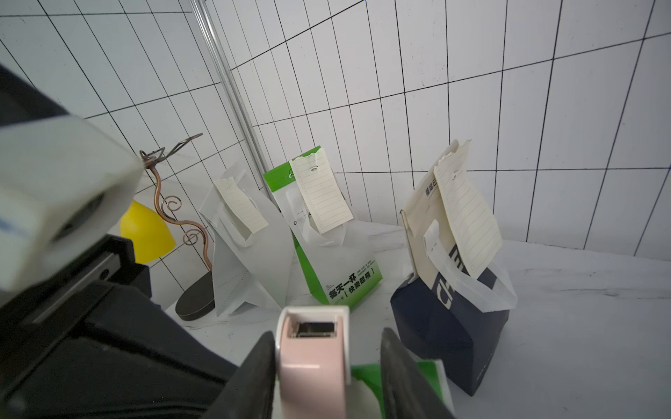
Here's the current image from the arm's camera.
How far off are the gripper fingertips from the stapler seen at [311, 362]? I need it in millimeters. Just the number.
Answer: 12
